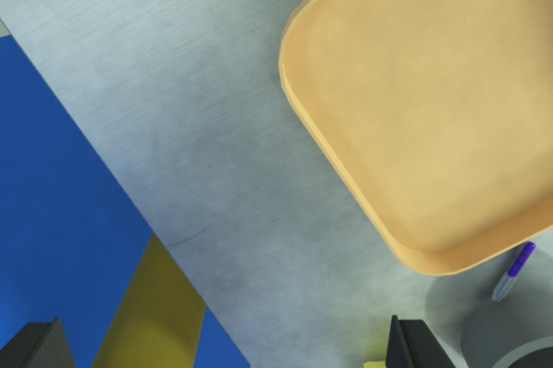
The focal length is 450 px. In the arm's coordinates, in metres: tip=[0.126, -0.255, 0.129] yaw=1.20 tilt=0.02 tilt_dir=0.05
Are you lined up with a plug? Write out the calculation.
Plug: at (512, 273)
Going straight down, the gripper lands at: (261, 94)
Error right in the picture ≈ 0.184 m
Error up in the picture ≈ -0.132 m
Picture right, in the arm's axes = (cos(yaw), sin(yaw)) = (cos(1.20), sin(1.20)) = (0.362, 0.932)
Picture up, in the arm's axes = (-sin(yaw), cos(yaw)) = (-0.932, 0.362)
Move = error right × picture right + error up × picture up = 0.184 × (0.362, 0.932) + (-0.132) × (-0.932, 0.362) = (0.190, 0.124) m
New position = tip + move = (0.126, -0.255) + (0.190, 0.124) = (0.316, -0.131) m
Length of the move = √(0.190² + 0.124²) = 0.227 m
Lined up (within 0.02 m)? 0.227 ≥ 0.02, so no
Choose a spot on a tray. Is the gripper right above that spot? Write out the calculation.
Tray: at (445, 117)
Going straight down, the gripper lands at: (261, 94)
Error right in the picture ≈ 0.114 m
Error up in the picture ≈ -0.014 m
Picture right, in the arm's axes = (cos(yaw), sin(yaw)) = (cos(1.20), sin(1.20)) = (0.362, 0.932)
Picture up, in the arm's axes = (-sin(yaw), cos(yaw)) = (-0.932, 0.362)
Move = error right × picture right + error up × picture up = 0.114 × (0.362, 0.932) + (-0.014) × (-0.932, 0.362) = (0.054, 0.101) m
New position = tip + move = (0.126, -0.255) + (0.054, 0.101) = (0.180, -0.154) m
Length of the move = √(0.054² + 0.101²) = 0.115 m
Lined up (within 0.02 m)? 0.115 ≥ 0.02, so no
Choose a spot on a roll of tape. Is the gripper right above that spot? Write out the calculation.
Roll of tape: at (518, 337)
Going straight down, the gripper lands at: (261, 94)
Error right in the picture ≈ 0.182 m
Error up in the picture ≈ -0.164 m
Picture right, in the arm's axes = (cos(yaw), sin(yaw)) = (cos(1.20), sin(1.20)) = (0.362, 0.932)
Picture up, in the arm's axes = (-sin(yaw), cos(yaw)) = (-0.932, 0.362)
Move = error right × picture right + error up × picture up = 0.182 × (0.362, 0.932) + (-0.164) × (-0.932, 0.362) = (0.219, 0.110) m
New position = tip + move = (0.126, -0.255) + (0.219, 0.110) = (0.345, -0.145) m
Length of the move = √(0.219² + 0.110²) = 0.245 m
Lined up (within 0.02 m)? 0.245 ≥ 0.02, so no
